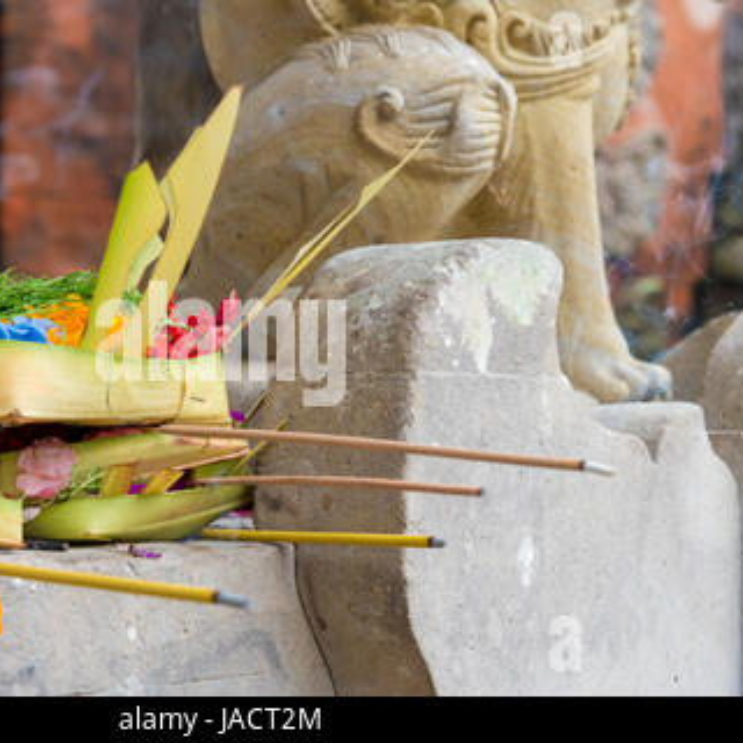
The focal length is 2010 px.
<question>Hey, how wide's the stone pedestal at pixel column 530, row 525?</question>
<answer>I'd estimate 16.8 cm.</answer>
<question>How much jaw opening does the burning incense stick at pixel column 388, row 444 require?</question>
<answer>Roughly 0.3 cm.</answer>
